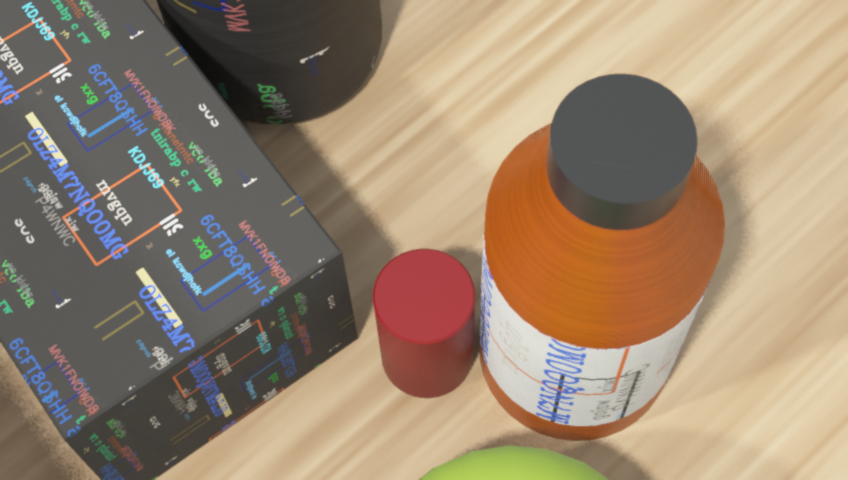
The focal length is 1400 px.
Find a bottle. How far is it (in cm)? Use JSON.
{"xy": [596, 258], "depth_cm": 29.9}
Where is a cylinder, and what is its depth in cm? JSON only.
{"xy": [425, 322], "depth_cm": 35.7}
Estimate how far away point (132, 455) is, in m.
0.364
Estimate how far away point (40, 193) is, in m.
0.354
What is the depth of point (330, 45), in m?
0.399
